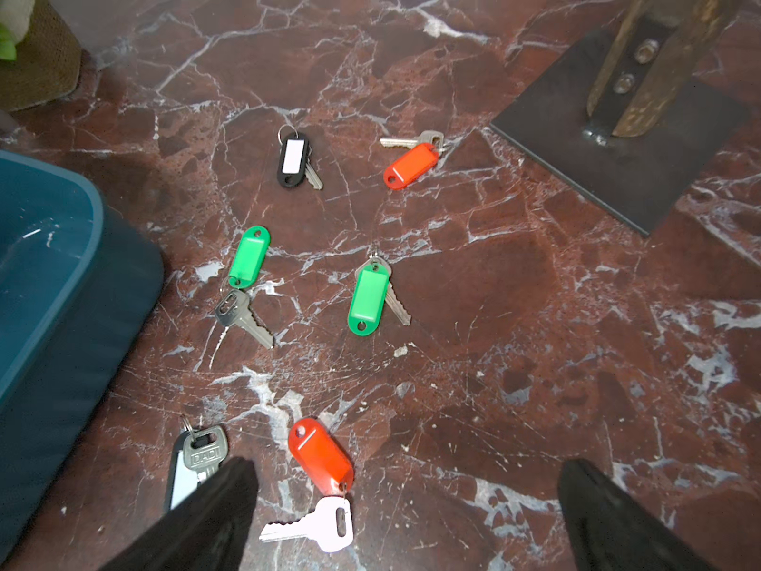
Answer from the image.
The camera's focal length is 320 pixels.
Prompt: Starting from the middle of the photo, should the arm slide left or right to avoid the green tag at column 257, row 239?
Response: right

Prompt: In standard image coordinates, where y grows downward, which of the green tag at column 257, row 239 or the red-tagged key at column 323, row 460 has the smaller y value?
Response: the green tag

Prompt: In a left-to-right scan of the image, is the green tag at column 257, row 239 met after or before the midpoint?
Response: before

